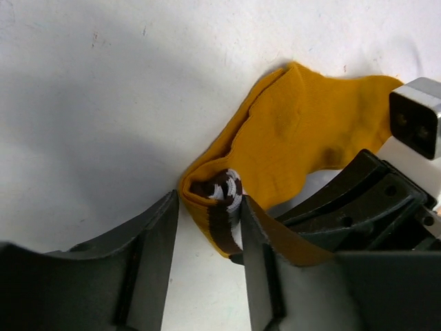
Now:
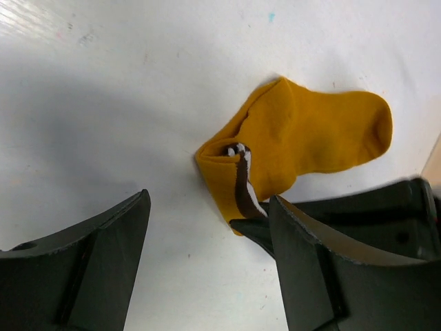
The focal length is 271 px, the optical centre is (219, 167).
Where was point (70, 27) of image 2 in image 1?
out of view
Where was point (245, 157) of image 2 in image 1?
moved
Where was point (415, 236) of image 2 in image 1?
moved
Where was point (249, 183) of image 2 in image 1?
moved
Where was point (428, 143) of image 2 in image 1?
hidden
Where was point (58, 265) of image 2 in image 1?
on the gripper
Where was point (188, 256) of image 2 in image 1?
[170, 280]
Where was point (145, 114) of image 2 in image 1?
[100, 118]
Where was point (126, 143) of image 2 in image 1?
[76, 157]
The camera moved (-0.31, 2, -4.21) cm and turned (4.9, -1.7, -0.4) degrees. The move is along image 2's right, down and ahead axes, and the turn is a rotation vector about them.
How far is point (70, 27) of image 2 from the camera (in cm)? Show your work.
Match in image 1: out of view, so can't triangulate
Depth by eye ≈ 12.7 cm
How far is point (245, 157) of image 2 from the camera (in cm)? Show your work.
Match in image 1: it moved, so can't triangulate
Depth by eye ≈ 17.7 cm
